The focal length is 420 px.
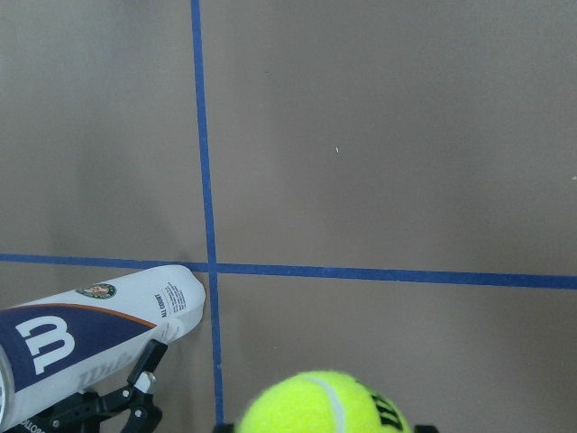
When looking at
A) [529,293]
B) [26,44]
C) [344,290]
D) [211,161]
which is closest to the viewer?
[529,293]

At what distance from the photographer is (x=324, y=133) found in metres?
0.37

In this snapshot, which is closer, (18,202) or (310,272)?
(310,272)

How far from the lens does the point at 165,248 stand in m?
0.45

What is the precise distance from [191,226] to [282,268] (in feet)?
0.36

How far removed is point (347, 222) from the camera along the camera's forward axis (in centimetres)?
36.8

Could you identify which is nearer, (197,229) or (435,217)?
(435,217)

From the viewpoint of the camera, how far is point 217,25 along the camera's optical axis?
0.40 metres

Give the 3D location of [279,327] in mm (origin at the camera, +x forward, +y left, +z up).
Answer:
(403, 9, -109)

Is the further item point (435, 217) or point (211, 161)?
point (211, 161)

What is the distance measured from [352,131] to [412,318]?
6.62 inches

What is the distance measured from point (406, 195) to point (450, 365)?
5.75 inches

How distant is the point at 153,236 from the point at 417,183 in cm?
28.0

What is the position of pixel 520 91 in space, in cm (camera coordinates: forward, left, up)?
(30.9, -17.3, 9.2)

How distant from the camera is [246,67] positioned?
1.291ft

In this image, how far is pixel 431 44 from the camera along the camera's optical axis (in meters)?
0.33

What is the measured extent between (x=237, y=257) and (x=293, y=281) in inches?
2.48

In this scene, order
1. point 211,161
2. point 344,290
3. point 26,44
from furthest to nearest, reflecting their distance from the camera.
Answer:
point 26,44 > point 211,161 > point 344,290

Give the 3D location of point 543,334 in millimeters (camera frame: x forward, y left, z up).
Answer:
(316, -194, -91)

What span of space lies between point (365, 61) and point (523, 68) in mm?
119

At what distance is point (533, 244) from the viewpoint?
1.031 feet

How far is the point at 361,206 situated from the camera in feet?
1.19

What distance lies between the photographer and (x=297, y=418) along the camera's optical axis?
0.12 meters
